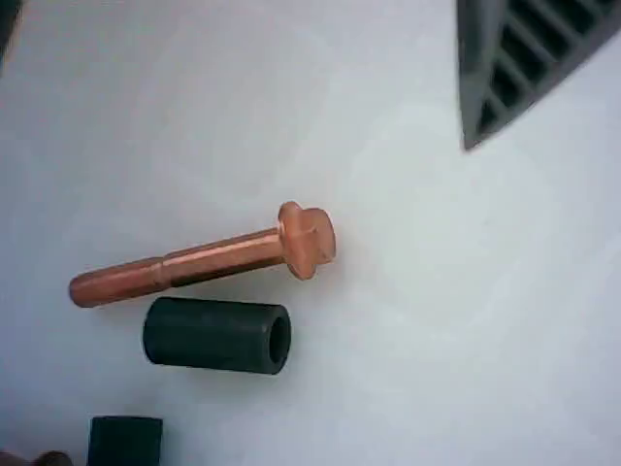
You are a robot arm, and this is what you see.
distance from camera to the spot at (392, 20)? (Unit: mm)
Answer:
238 millimetres.
